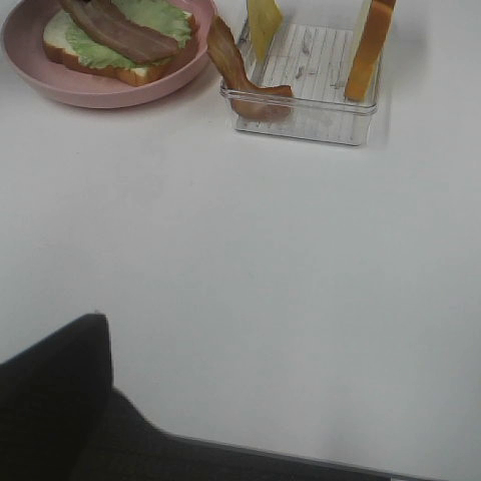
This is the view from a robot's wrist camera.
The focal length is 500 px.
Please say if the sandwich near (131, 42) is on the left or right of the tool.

left

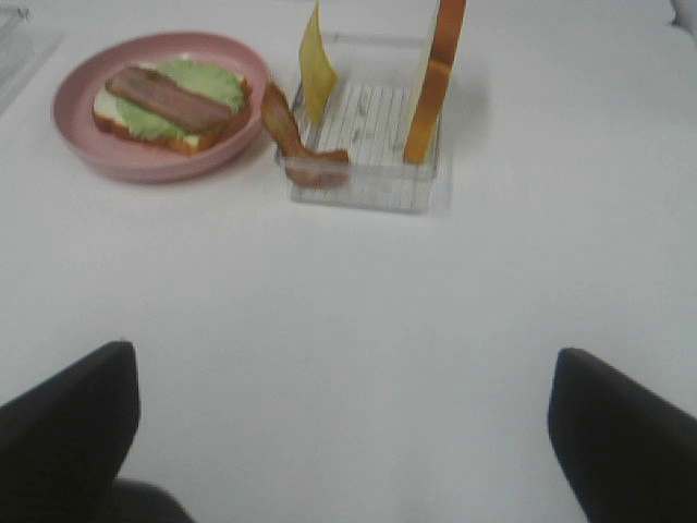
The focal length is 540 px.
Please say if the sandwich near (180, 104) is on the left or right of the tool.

left

